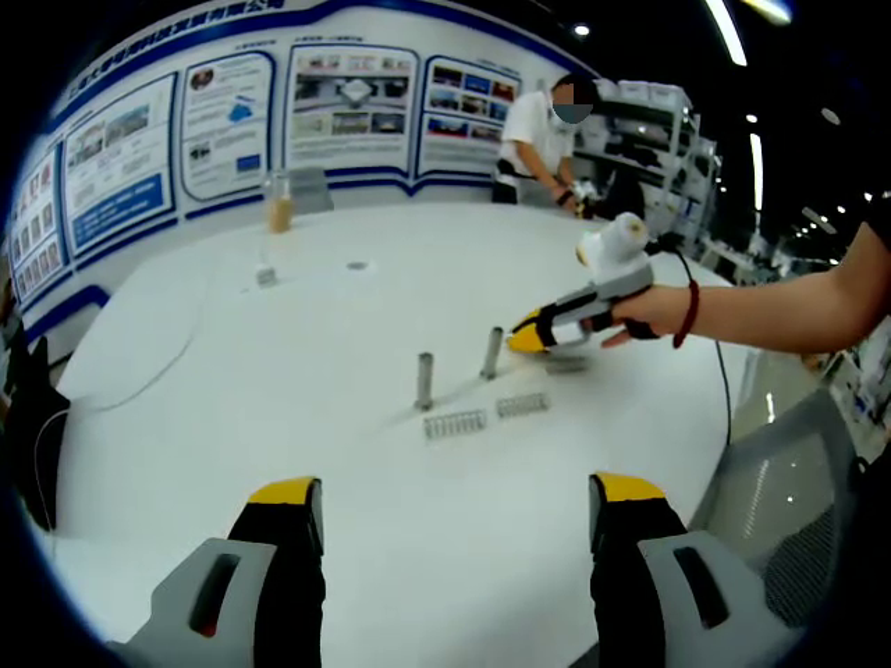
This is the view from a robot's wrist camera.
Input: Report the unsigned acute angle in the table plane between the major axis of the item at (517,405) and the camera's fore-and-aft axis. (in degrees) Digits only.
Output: 71
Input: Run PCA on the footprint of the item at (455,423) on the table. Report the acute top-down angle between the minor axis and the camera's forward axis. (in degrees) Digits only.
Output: 14
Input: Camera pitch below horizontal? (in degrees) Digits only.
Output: 35
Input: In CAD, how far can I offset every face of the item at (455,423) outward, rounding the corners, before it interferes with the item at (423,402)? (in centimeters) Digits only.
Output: 1
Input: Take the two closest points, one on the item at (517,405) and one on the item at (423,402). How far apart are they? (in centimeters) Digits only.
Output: 6
